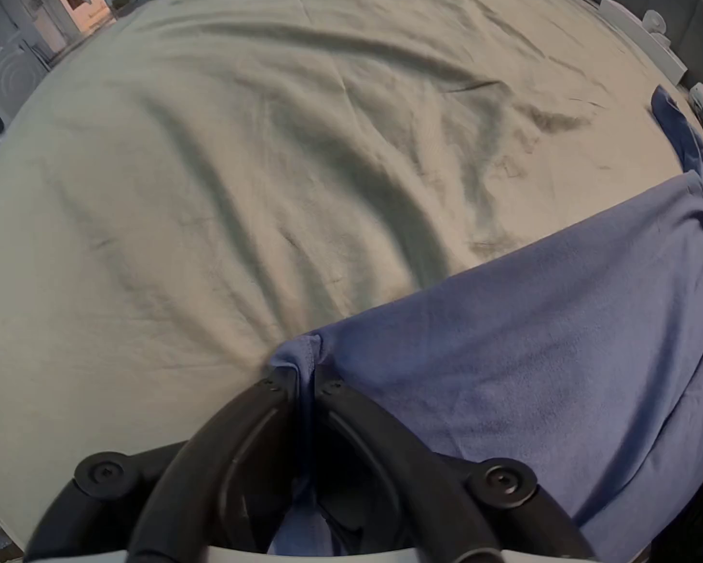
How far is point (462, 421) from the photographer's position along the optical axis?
3.97 inches

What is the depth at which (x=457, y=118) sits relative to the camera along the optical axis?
0.393 feet

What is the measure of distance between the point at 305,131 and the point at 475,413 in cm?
14.9

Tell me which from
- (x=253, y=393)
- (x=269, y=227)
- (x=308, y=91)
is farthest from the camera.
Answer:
(x=308, y=91)

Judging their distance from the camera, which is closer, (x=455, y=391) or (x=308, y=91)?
(x=455, y=391)

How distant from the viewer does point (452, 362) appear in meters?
0.105

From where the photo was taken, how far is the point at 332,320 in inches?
3.75

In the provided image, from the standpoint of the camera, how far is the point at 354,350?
10.1 centimetres

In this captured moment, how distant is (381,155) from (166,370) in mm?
129

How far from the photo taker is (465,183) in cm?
10.9

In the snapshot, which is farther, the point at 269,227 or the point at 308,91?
the point at 308,91

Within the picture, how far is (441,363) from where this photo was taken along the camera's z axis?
0.105 m

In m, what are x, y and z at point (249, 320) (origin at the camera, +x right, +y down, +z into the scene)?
(-0.037, 0.015, 0.095)

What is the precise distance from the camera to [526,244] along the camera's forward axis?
10.4 centimetres

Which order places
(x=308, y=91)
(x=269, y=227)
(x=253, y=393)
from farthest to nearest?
(x=308, y=91), (x=269, y=227), (x=253, y=393)

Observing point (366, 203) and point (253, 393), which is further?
point (366, 203)

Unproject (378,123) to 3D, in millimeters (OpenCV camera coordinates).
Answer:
(15, -76, 119)

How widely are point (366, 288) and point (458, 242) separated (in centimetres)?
4.0

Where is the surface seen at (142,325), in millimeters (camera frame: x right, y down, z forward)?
(-88, 22, 94)

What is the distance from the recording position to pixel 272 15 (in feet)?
0.546

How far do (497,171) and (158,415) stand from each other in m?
0.182

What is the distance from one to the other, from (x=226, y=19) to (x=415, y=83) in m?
0.236
